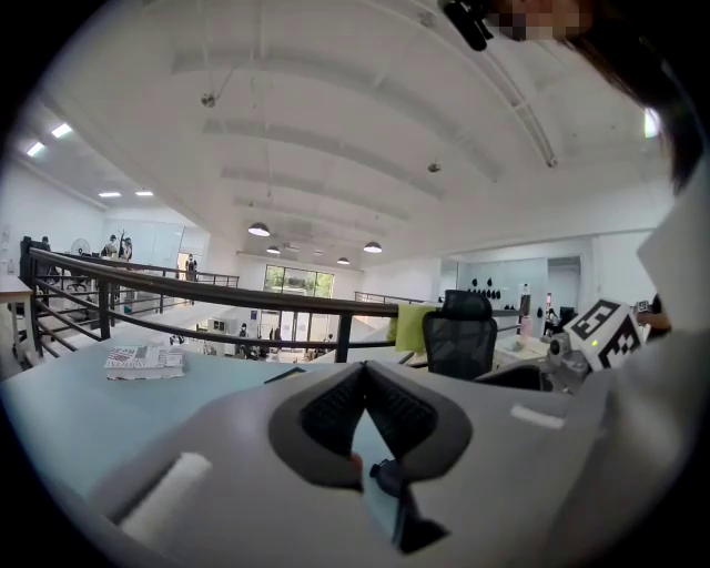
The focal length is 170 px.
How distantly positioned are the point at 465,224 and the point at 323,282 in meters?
5.032

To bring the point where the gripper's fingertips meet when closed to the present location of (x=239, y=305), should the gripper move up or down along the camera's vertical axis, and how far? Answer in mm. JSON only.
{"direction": "down", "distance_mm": 49}

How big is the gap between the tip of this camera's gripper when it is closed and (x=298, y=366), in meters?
0.568

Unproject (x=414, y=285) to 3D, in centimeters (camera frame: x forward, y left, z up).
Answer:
(480.3, -165.2, -12.2)

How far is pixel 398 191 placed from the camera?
3.789 meters

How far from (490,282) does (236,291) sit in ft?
18.639

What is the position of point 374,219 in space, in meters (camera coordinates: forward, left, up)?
(5.059, -0.500, 1.968)

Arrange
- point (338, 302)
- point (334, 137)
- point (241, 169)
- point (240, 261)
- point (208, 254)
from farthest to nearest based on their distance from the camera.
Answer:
point (240, 261)
point (208, 254)
point (241, 169)
point (334, 137)
point (338, 302)

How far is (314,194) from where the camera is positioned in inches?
159.60

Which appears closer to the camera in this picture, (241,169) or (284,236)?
(241,169)

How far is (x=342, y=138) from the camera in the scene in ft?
8.110

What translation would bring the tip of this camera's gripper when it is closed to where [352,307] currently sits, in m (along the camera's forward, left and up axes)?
(0.700, 0.039, -0.076)

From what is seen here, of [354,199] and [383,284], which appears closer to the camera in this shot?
[354,199]

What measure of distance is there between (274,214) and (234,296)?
5.287m

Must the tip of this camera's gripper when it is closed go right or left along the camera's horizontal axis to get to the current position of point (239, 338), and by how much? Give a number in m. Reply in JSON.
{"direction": "left", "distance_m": 0.531}

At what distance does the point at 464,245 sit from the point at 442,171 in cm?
164.3

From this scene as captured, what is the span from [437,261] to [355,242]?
3188 mm

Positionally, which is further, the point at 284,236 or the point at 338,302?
the point at 284,236

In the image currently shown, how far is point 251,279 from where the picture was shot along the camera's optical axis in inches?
216.24

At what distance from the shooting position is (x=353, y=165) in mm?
3135

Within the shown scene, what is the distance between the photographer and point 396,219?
4.775 metres

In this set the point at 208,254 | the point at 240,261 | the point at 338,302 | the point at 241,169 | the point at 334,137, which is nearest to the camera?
the point at 338,302

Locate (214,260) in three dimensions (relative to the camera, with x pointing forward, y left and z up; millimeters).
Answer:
(4122, 4343, 648)

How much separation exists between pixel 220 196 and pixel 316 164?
3024 mm

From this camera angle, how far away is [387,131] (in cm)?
220.6

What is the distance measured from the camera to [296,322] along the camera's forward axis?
20.764ft

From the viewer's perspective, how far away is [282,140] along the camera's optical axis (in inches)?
92.43
